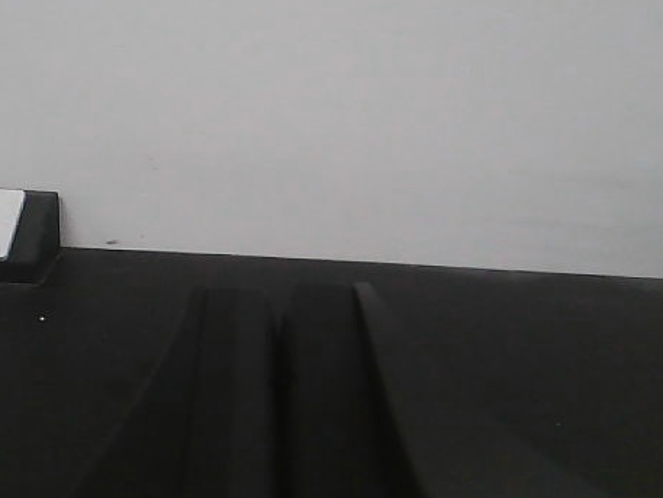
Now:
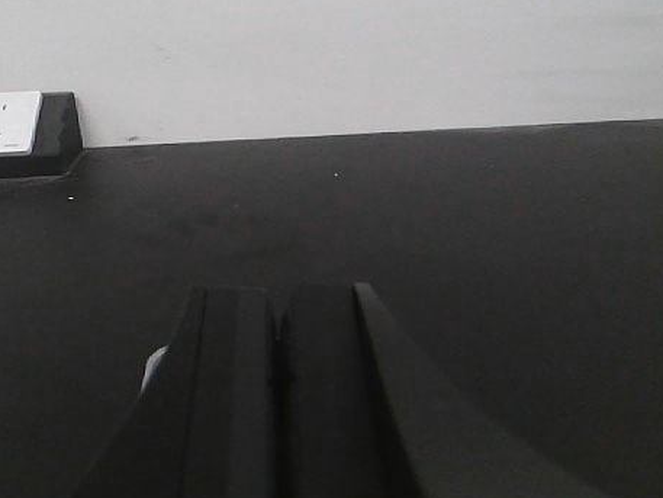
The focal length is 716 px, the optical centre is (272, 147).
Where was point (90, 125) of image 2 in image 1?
[70, 225]
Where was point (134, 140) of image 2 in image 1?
[113, 243]
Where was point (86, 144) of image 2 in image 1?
[63, 243]
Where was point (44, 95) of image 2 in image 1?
[27, 194]
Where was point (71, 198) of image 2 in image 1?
[42, 317]
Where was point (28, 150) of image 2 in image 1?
[4, 256]
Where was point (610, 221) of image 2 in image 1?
[576, 414]
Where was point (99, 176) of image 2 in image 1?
[73, 289]
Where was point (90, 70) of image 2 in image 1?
[77, 173]
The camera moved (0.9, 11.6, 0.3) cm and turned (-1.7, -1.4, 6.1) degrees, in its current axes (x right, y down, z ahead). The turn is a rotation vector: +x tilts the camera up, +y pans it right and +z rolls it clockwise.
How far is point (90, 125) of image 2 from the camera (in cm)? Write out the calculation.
Same point in image 1: (70, 225)
Lens distortion: small
Corrected for the turn = (70, 225) rotated by (1.7, 1.4, -6.1) degrees = (98, 223)
Parallax in y = 223 - 125 = 98 px
Pixels from centre = 223 - 147 = 76 px
Depth = (focal length * move down - pixels from centre * move ahead) / parallax = (716 * 11.6 - 76 * 0.3) / 98 = (8305.6 - 22.8) / 98 = 8282.8 / 98 = 84.5 cm
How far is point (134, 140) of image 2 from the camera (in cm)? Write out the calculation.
Same point in image 1: (113, 243)
Lens distortion: small
Corrected for the turn = (113, 243) rotated by (1.7, 1.4, -6.1) degrees = (142, 236)
Parallax in y = 236 - 140 = 96 px
Pixels from centre = 236 - 147 = 89 px
Depth = (focal length * move down - pixels from centre * move ahead) / parallax = (716 * 11.6 - 89 * 0.3) / 96 = (8305.6 - 26.7) / 96 = 8278.9 / 96 = 86.2 cm
